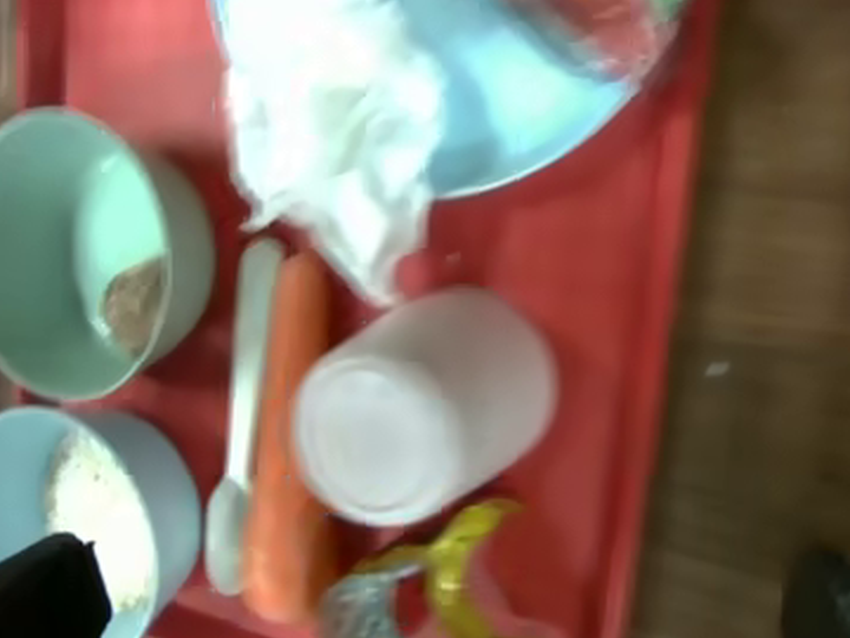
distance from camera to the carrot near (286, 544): 306 millimetres
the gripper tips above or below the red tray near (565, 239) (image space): below
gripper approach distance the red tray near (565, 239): 194 millimetres
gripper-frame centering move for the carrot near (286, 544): 60 millimetres to the left, 147 millimetres down
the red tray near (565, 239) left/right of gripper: right
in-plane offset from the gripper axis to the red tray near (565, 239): 47 millimetres to the right, 28 millimetres down
